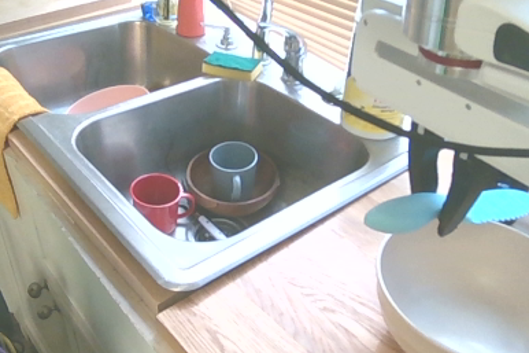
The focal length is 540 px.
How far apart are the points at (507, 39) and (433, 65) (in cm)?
8.1
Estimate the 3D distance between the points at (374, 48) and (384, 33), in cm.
1.8
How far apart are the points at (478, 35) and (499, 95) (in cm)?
5.0
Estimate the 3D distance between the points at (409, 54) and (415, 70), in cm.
1.4
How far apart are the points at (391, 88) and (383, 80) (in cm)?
1.0
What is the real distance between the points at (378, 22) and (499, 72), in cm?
11.6
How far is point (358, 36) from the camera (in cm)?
43.8
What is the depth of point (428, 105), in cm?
39.5
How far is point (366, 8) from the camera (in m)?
0.42
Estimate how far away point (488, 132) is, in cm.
35.4
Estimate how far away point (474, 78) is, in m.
0.35
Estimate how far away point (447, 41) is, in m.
0.33
